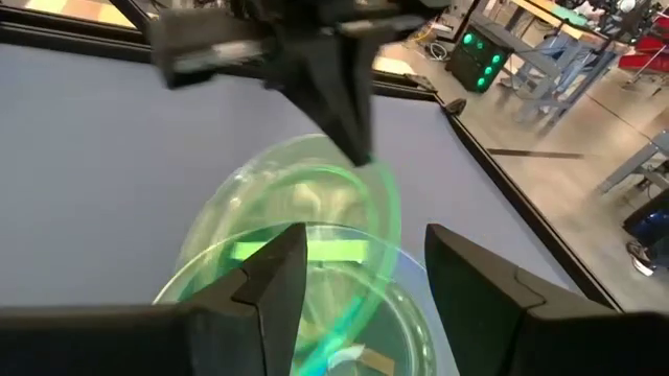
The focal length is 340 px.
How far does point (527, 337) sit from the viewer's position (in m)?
0.060

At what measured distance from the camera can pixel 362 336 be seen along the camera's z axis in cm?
26.3

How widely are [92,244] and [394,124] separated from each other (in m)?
0.479

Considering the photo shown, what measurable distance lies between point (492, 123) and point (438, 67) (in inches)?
41.84

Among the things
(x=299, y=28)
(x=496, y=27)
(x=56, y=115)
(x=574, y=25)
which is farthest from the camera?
(x=496, y=27)

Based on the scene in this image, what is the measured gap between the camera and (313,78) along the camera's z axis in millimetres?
174

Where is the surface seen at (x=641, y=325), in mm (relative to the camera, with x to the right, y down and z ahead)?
(37, 17, 40)

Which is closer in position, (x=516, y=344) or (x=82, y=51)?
(x=516, y=344)

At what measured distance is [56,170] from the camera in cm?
33.0

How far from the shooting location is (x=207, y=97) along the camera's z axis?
49.4 centimetres

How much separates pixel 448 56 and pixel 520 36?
2.511 feet

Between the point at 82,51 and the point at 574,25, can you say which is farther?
the point at 574,25

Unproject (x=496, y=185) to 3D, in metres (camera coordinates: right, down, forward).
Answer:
(0.276, -0.004, 0.578)

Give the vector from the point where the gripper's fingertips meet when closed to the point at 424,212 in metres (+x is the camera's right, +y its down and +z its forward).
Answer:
(0.113, 0.016, 0.355)

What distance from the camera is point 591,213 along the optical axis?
2692 mm

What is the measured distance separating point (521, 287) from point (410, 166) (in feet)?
1.570

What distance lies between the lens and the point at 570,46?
3141mm

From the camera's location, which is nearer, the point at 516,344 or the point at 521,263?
the point at 516,344

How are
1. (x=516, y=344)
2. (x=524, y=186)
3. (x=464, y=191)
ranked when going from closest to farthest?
(x=516, y=344) → (x=464, y=191) → (x=524, y=186)

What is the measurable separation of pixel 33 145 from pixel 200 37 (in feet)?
1.050

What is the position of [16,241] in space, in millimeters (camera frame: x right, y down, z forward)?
(-258, 44, 272)

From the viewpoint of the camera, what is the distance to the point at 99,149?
0.365 meters

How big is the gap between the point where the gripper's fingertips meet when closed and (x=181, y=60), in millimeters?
108

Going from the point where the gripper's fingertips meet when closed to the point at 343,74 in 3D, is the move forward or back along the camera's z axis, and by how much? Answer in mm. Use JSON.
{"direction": "forward", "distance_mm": 77}

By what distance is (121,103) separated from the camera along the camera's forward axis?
0.428 meters

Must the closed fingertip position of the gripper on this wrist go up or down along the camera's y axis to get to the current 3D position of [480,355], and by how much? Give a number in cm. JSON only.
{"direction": "down", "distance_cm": 1.9}

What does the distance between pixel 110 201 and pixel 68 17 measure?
14.45 inches
